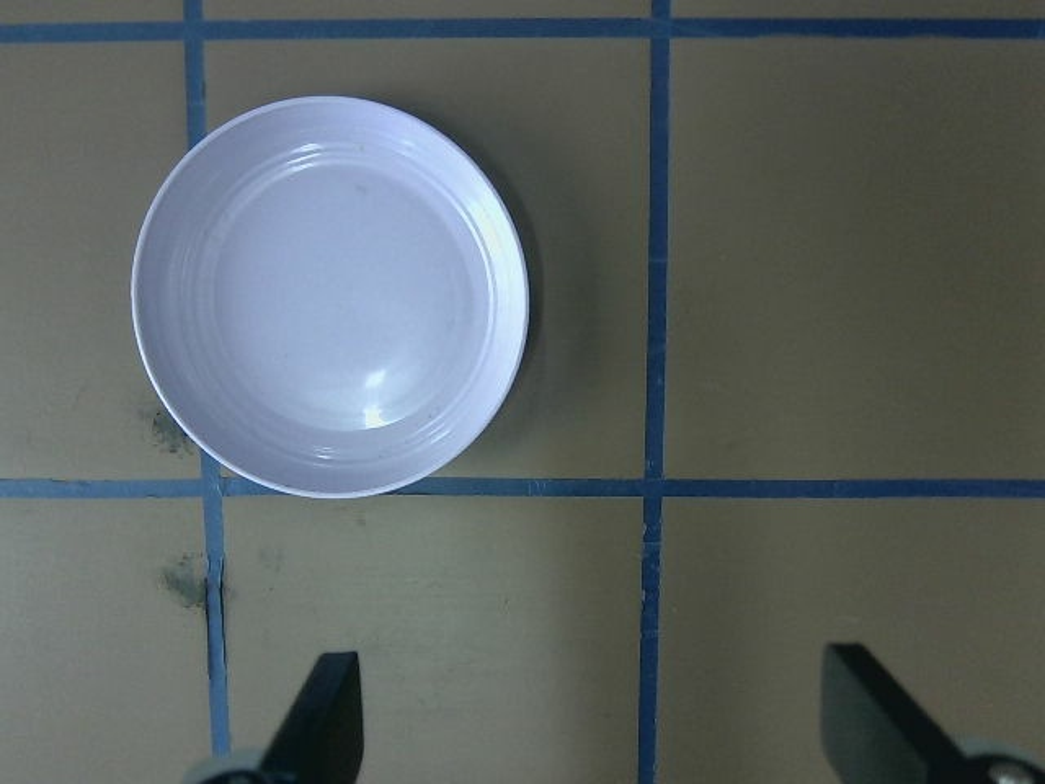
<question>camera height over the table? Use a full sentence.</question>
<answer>The lens's height over the table is 40.6 cm.</answer>
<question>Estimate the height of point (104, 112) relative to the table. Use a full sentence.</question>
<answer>Measured up from the table, point (104, 112) is at 0.0 cm.</answer>
